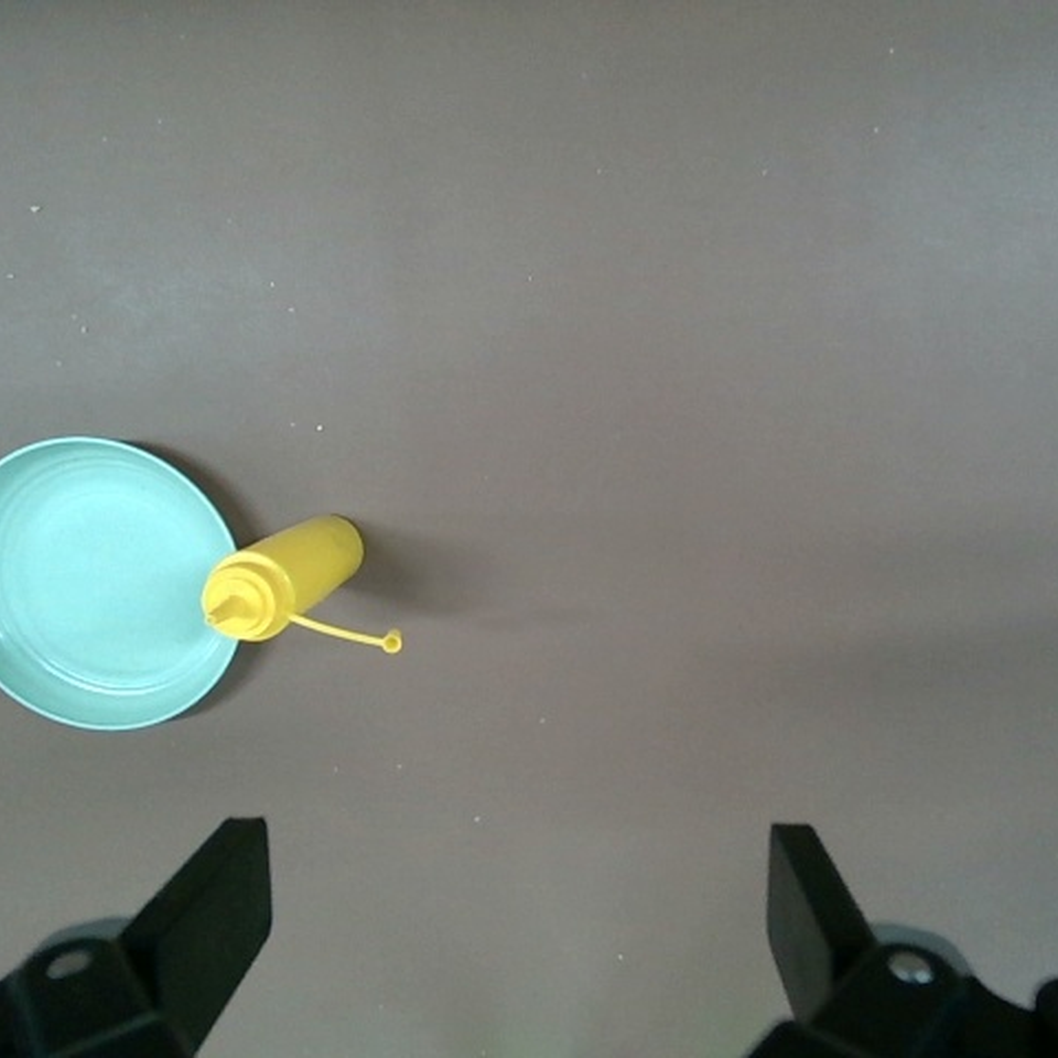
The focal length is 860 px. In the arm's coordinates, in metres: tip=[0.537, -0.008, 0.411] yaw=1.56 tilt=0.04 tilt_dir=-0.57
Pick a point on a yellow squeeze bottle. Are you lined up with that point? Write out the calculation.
Yellow squeeze bottle: pixel (261, 589)
Going straight down, the gripper lands at: (573, 530)
Error right in the picture ≈ -0.153 m
Error up in the picture ≈ -0.006 m
Picture right, in the arm's axes = (cos(yaw), sin(yaw)) = (cos(1.56), sin(1.56)) = (0.011, 1.000)
Picture up, in the arm's axes = (-sin(yaw), cos(yaw)) = (-1.000, 0.011)
Move = error right * picture right + error up * picture up = -0.153 * (0.011, 1.000) + (-0.006) * (-1.000, 0.011) = (0.004, -0.153) m
New position = tip + move = (0.537, -0.008) + (0.004, -0.153) = (0.541, -0.161) m
Length of the move = sqrt(0.004^2 + (-0.153)^2) = 0.153 m
Lined up (within 0.02 m)? 0.153 >= 0.02, so no
